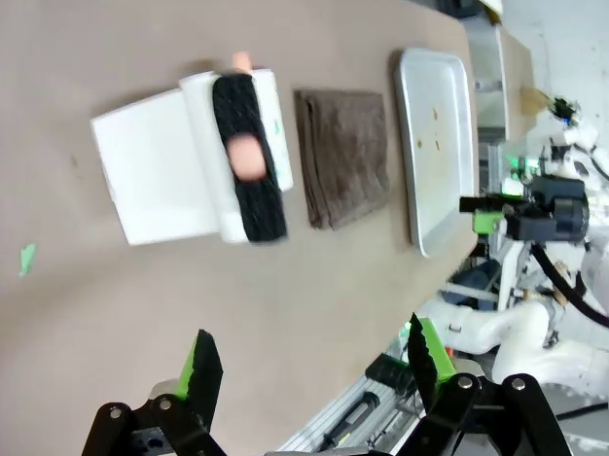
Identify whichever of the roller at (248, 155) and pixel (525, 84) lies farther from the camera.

Pixel (525, 84)

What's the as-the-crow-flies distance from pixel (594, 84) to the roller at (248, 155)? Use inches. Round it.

147 inches

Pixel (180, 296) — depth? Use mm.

300 millimeters

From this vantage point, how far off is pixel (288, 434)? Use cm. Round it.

43 centimeters

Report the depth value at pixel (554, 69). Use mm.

2539 millimeters

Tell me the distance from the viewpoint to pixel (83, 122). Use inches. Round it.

9 inches

